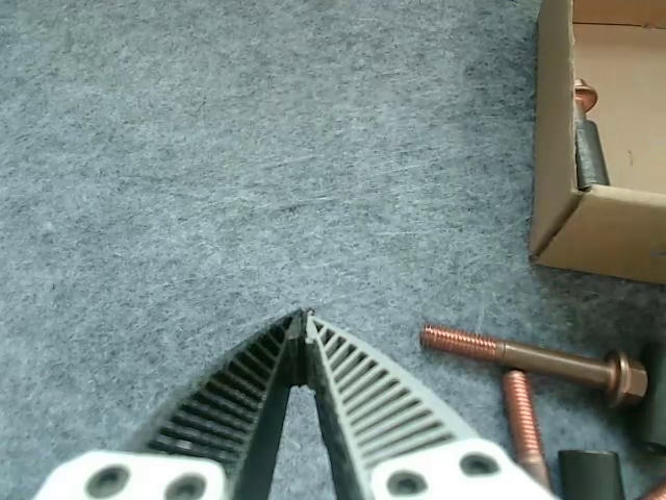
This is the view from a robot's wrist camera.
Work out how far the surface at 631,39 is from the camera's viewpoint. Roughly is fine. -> 24 cm
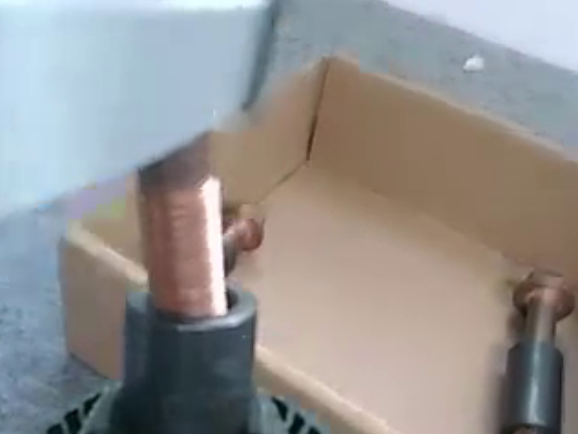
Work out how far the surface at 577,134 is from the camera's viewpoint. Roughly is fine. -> 42 cm
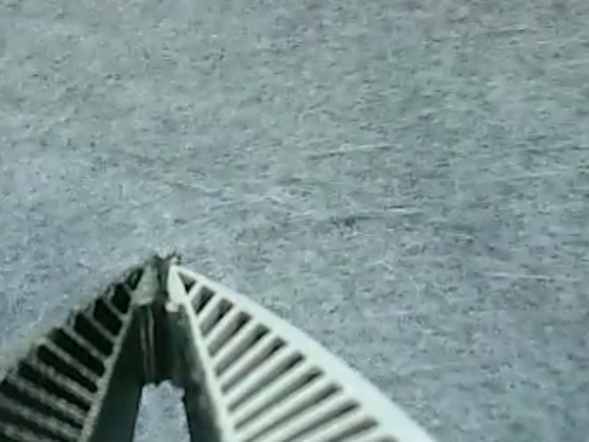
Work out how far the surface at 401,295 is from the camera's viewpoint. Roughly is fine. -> 22 cm
